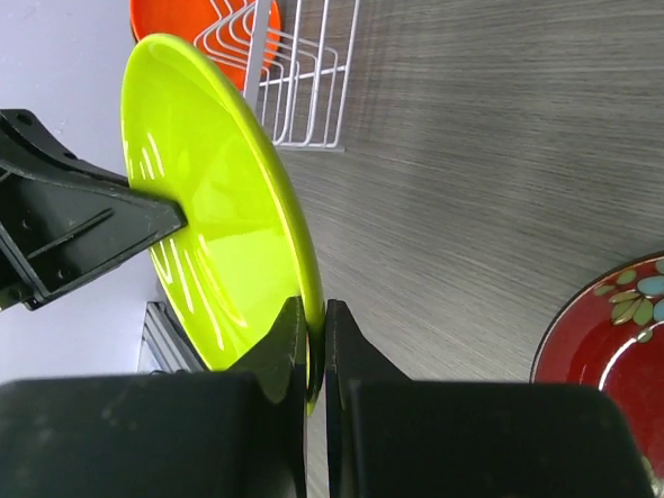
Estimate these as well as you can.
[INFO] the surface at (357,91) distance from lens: 376 mm.
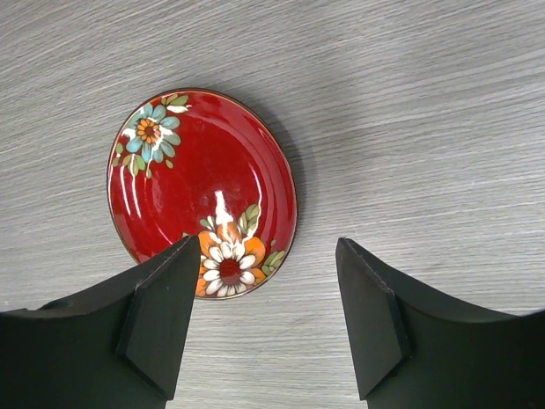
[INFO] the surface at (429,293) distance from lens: 86 mm.
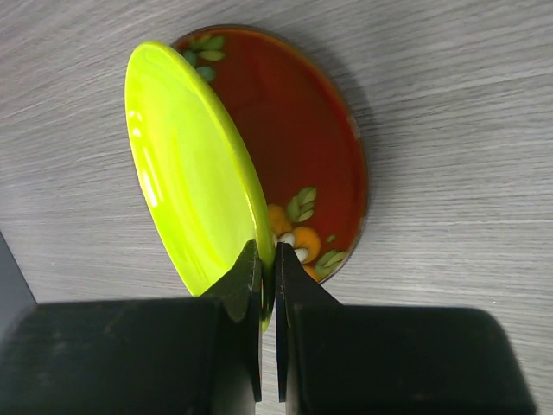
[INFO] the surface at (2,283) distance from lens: 441 mm.
